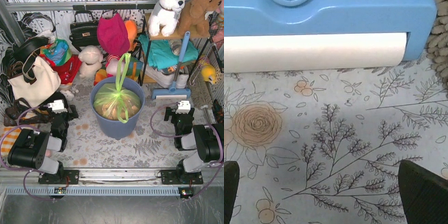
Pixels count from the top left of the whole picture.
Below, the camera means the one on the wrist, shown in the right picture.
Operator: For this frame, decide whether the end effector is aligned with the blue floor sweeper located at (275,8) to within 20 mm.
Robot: Nope.
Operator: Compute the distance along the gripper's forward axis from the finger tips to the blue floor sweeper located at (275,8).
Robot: 103 mm.
